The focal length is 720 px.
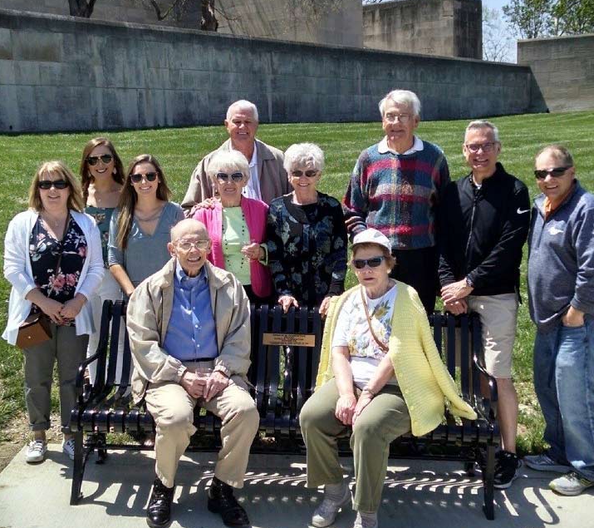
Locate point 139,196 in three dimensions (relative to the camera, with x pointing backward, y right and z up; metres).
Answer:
(-4.53, -1.00, 0.42)

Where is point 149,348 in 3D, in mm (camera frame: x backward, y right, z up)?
(-3943, -812, -465)

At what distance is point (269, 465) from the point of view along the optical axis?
4348 millimetres

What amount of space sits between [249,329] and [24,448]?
1621 mm

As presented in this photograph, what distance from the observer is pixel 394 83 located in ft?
75.9

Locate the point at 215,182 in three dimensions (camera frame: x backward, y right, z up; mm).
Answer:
(-4405, -499, 500)

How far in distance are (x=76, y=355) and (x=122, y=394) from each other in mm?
410

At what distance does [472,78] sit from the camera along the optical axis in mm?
25993

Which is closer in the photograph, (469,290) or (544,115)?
(469,290)

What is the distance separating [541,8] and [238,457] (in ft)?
164

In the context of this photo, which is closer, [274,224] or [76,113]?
[274,224]

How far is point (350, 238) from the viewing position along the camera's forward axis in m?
4.45

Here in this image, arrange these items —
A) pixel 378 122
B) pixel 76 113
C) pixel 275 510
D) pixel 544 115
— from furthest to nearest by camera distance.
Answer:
pixel 544 115 → pixel 378 122 → pixel 76 113 → pixel 275 510

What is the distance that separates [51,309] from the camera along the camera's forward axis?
4202 mm

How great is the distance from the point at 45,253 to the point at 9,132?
12.2 meters

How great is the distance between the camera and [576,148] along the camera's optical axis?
641 inches

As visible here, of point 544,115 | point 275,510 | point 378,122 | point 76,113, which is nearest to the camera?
point 275,510

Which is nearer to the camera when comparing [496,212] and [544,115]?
[496,212]

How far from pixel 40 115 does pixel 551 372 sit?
1415 cm

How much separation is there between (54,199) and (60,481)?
1.63 metres

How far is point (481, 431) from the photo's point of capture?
3.69 metres

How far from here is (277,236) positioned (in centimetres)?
435

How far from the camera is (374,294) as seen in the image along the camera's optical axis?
3.94 metres
